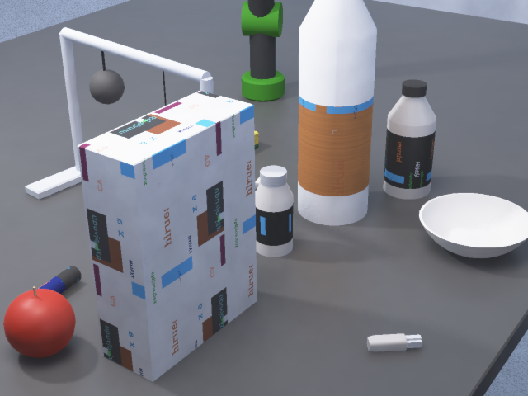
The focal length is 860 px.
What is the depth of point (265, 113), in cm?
136.8
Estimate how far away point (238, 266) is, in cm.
85.4
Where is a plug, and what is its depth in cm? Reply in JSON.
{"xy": [393, 342], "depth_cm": 82.0}
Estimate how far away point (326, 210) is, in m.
1.04
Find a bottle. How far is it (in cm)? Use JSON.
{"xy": [410, 143], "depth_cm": 106.8}
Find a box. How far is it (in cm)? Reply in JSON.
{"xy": [171, 228], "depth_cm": 74.8}
